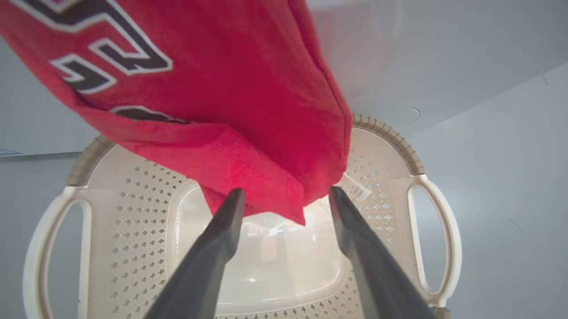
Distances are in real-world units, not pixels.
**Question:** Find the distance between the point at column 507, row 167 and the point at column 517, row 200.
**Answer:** 0.061 meters

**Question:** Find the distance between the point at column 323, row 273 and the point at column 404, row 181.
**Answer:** 0.155 meters

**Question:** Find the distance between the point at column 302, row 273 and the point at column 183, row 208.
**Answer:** 0.159 meters

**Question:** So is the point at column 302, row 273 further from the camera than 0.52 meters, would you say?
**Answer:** no

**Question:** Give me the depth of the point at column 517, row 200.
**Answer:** 0.372 meters

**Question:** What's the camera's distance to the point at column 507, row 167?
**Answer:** 0.388 meters

